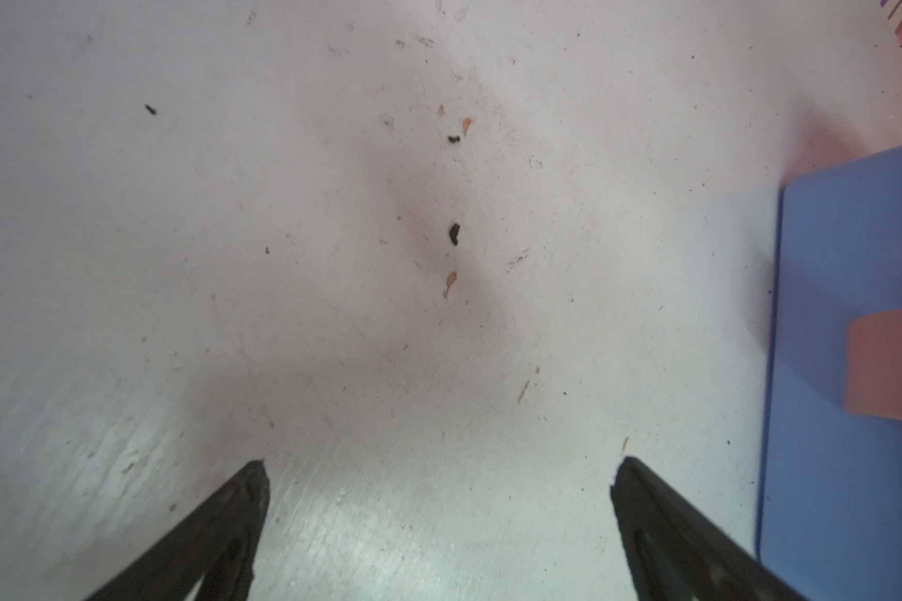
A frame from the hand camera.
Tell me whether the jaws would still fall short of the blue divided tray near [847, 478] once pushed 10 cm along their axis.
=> No
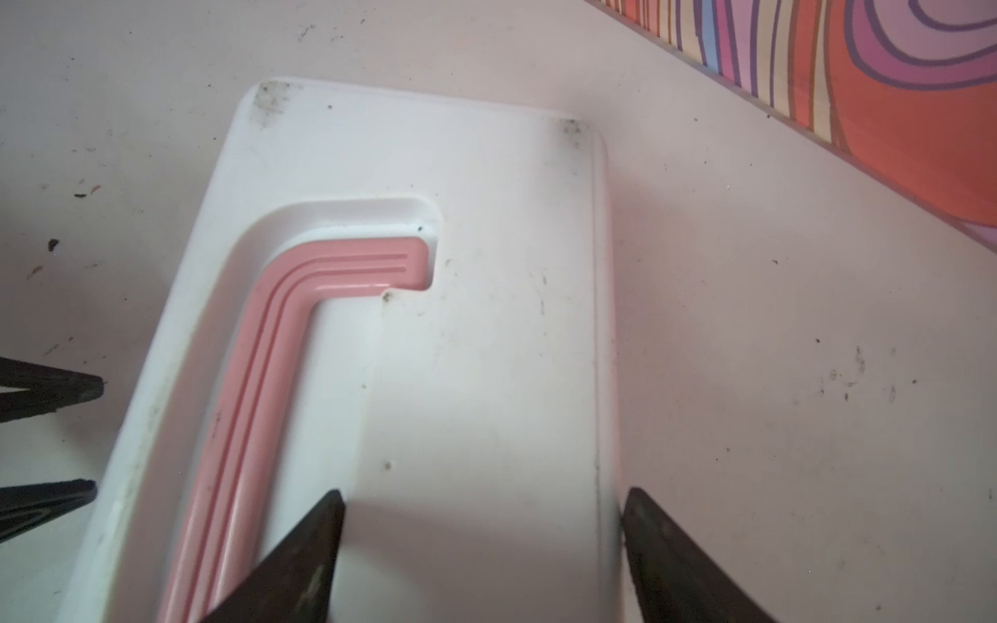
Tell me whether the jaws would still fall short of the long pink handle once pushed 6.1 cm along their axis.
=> No
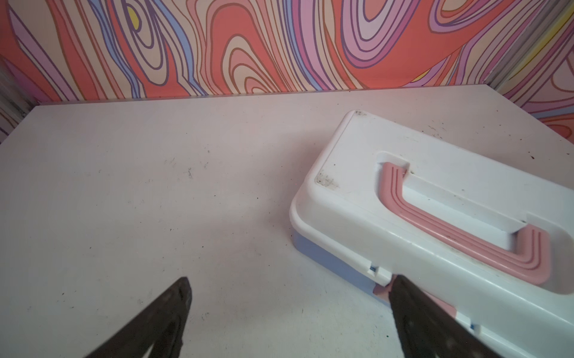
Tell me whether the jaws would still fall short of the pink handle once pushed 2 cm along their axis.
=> Yes
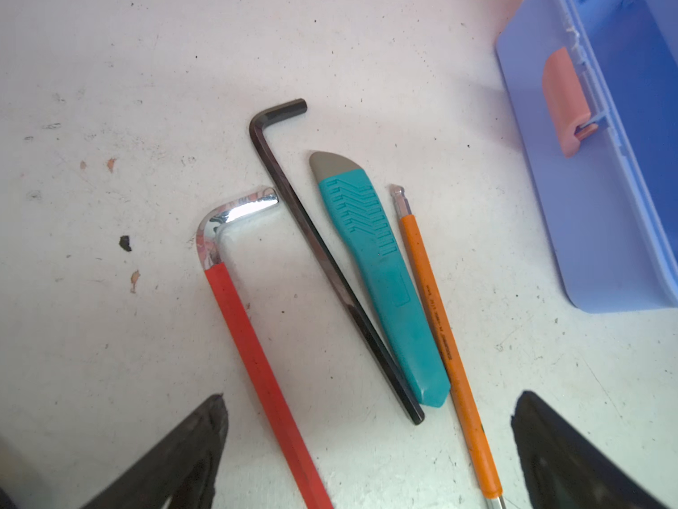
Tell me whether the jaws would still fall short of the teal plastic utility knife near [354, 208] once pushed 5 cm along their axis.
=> Yes
